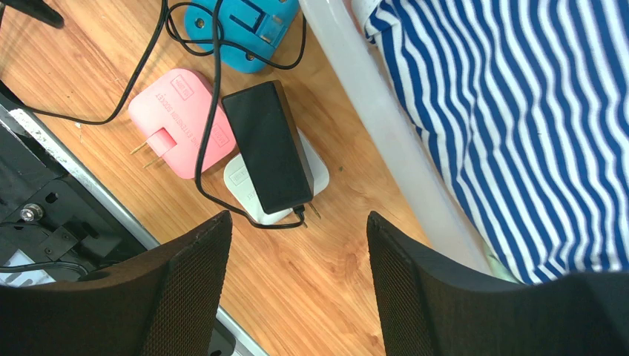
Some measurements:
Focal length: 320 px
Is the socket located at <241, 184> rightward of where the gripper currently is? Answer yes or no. No.
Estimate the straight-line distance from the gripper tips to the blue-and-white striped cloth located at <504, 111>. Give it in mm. 139 mm.
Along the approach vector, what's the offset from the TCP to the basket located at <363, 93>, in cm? 2.3 cm.
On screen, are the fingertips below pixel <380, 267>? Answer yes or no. No.
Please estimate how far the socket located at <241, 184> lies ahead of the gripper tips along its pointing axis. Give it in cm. 5.9 cm.
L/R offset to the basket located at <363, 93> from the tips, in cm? Right by 2.6 cm.
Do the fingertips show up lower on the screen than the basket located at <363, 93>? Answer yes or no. Yes.
